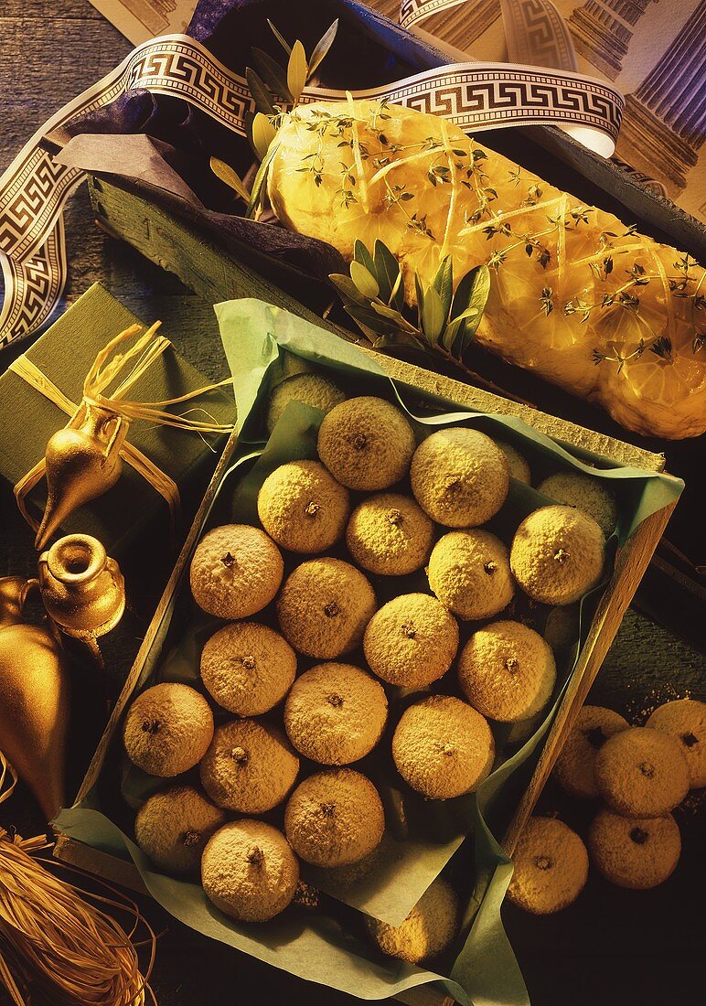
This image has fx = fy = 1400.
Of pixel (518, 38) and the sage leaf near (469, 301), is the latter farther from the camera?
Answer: No
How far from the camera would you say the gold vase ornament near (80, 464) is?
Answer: Estimated at 56 cm.
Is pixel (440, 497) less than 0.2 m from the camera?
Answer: No
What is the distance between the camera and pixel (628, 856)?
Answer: The camera is 56 cm from pixel (628, 856).
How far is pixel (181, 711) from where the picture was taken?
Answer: Estimated at 52 cm.
